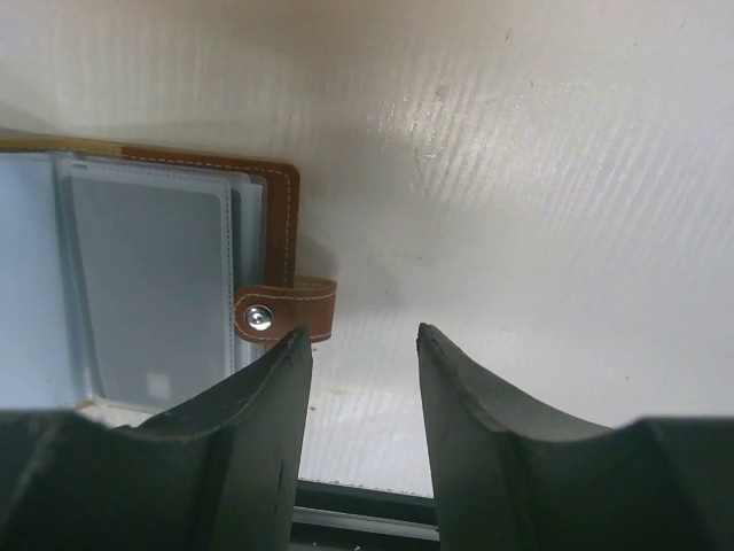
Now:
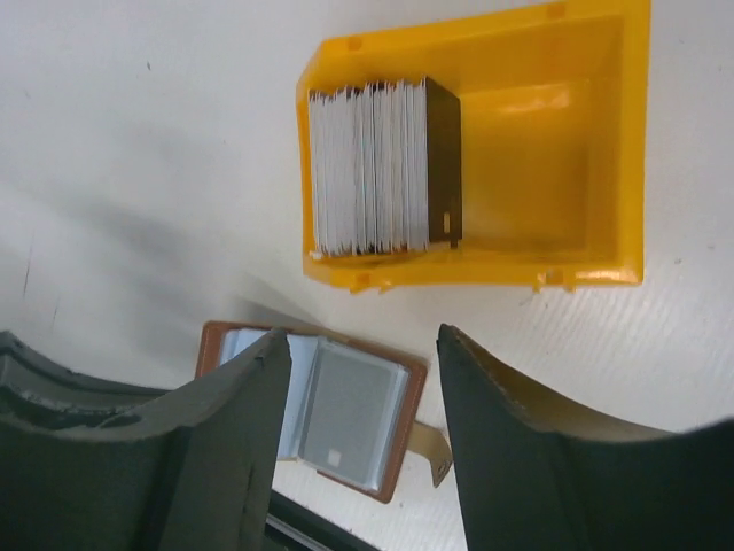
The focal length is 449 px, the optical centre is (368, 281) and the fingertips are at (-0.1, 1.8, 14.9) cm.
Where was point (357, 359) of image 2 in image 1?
[145, 185]
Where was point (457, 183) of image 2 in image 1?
out of view
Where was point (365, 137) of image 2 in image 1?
out of view
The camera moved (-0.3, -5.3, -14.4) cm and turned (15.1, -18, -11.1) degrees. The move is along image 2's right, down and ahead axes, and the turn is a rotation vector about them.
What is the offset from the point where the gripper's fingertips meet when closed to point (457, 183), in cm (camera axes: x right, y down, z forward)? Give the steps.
Same point in image 1: out of view, so can't triangulate
Estimated depth ≈ 26.6 cm
Right of the camera = (x − centre x) × depth ÷ focal length = (457 − 368) × 26.6 ÷ 449 = 5.3 cm
Down from the camera = (y − centre y) × depth ÷ focal length = (183 − 281) × 26.6 ÷ 449 = -5.8 cm
Offset = (right, down, depth) − fingertips = (5.3, -5.8, 26.6) − (-0.1, 1.8, 14.9) = (5.4, -7.6, 11.7) cm
Would closing now pinch that exact spot? no
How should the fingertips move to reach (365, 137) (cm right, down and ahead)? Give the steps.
Same point in image 1: out of view, so can't triangulate
Estimated depth ≈ 23.7 cm
Right of the camera = (x − centre x) × depth ÷ focal length = (365 − 368) × 23.7 ÷ 449 = -0.2 cm
Down from the camera = (y − centre y) × depth ÷ focal length = (137 − 281) × 23.7 ÷ 449 = -7.6 cm
Offset = (right, down, depth) − fingertips = (-0.2, -7.6, 23.7) − (-0.1, 1.8, 14.9) = (-0.1, -9.4, 8.8) cm
Would closing now pinch that exact spot? no
